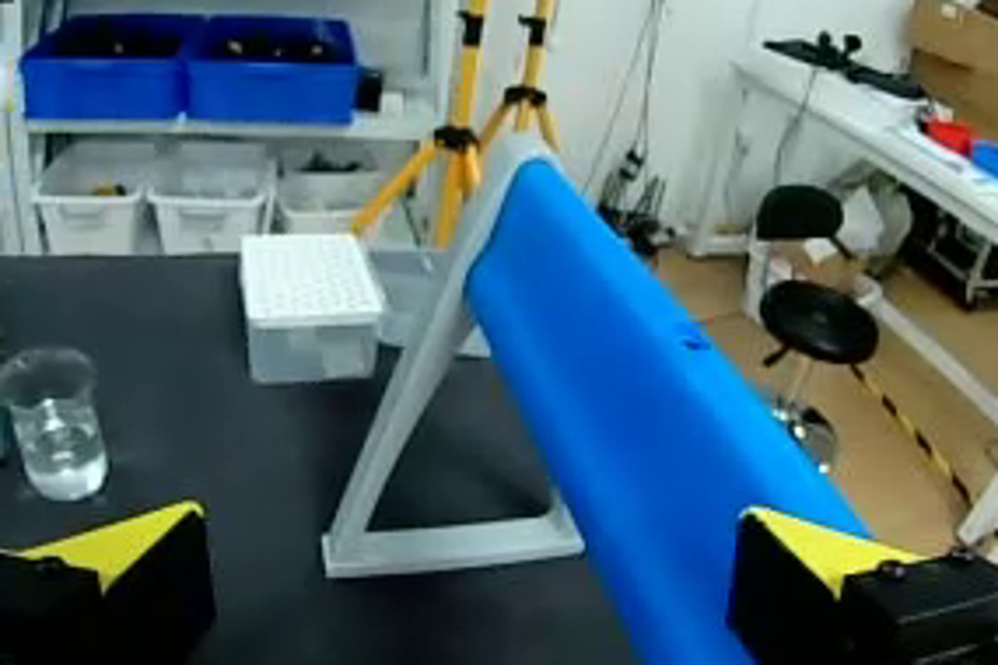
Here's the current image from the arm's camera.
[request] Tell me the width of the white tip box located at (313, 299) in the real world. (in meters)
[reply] The white tip box located at (313, 299): about 0.106 m.
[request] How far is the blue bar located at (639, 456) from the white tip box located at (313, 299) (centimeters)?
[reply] Close to 40.2 cm.
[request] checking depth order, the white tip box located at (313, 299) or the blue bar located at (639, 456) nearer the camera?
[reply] It looks like the blue bar is nearer.
